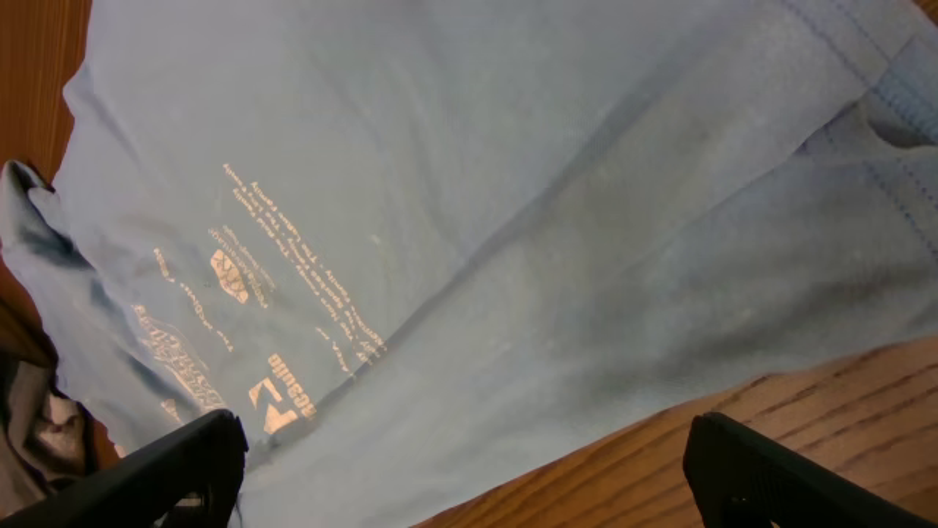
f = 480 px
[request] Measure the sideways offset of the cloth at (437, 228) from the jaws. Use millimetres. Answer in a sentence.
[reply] Laterally, the cloth at (437, 228) lies away from the gripper tips by 14 mm to the left.
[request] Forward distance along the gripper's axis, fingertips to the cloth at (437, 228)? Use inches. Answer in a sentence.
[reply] Looking down the gripper's axis, the fingertips are behind the cloth at (437, 228) by 5.4 in.
